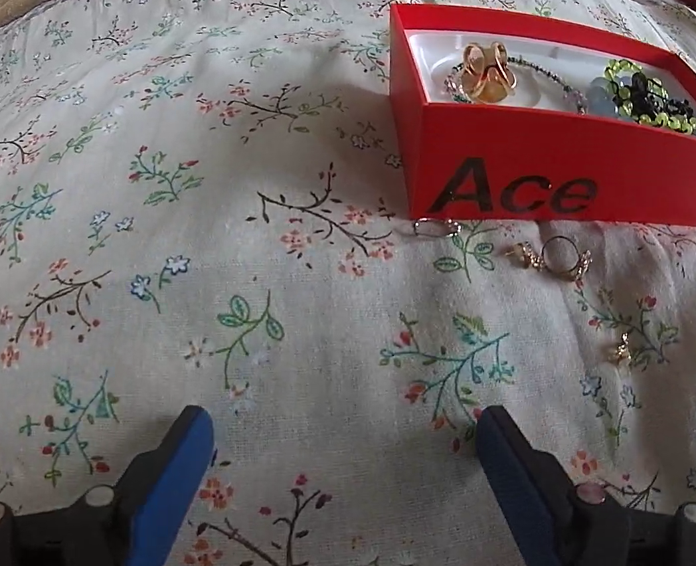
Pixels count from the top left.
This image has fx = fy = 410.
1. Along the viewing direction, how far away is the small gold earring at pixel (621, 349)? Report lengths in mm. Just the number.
129
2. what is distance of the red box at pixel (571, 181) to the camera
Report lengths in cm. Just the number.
13.9
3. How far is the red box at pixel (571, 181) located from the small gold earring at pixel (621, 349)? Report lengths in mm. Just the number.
68
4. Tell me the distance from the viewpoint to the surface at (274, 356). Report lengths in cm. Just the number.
12.8
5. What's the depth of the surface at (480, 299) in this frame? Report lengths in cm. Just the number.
13.9
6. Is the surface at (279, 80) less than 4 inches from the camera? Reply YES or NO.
NO
